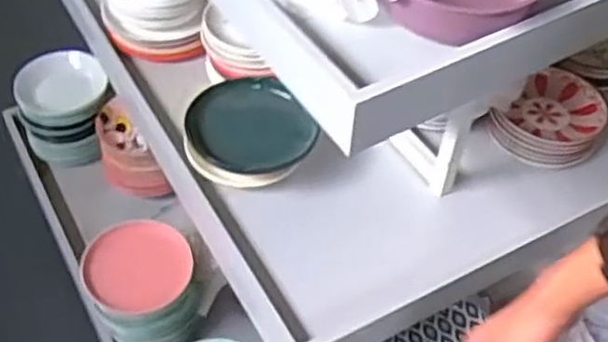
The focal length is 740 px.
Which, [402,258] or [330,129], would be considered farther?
[402,258]

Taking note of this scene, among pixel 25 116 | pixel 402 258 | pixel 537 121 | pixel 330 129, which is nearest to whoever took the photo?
pixel 330 129

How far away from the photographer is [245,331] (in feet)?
4.672

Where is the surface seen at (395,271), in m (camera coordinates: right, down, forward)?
(0.133, 0.147, 1.079)

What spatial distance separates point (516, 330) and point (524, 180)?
0.618 m

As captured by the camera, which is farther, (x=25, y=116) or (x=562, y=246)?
(x=25, y=116)

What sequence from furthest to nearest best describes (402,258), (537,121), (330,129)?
(537,121) > (402,258) > (330,129)

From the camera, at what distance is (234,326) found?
1.425 metres

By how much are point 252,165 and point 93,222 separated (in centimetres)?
57.4

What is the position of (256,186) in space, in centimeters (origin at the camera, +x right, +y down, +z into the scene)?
(-7.3, 2.4, 114.3)

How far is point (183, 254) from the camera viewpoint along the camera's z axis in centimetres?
137.2

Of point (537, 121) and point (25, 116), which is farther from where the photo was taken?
point (25, 116)

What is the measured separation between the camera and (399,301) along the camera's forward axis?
3.378 ft

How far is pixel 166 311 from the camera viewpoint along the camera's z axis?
1350 millimetres

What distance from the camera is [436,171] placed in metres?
1.194

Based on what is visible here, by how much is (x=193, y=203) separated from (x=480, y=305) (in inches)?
20.83

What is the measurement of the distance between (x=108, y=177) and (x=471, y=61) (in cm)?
99.3

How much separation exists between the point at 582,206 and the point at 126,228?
802mm

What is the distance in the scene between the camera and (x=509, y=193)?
119.1 cm

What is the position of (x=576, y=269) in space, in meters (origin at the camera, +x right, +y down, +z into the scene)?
(0.220, 0.080, 0.598)

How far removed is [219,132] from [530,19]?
52.2 cm

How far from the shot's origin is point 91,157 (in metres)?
1.708

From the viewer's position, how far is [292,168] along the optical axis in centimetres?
114.8
